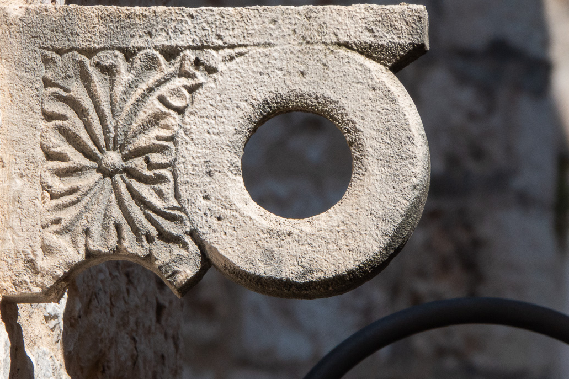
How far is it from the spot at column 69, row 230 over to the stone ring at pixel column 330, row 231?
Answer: 198 mm
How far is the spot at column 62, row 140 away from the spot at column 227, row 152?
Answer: 132 mm
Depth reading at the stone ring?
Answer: 898 mm
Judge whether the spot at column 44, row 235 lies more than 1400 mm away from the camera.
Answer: Nope
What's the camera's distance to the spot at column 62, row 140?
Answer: 952 mm
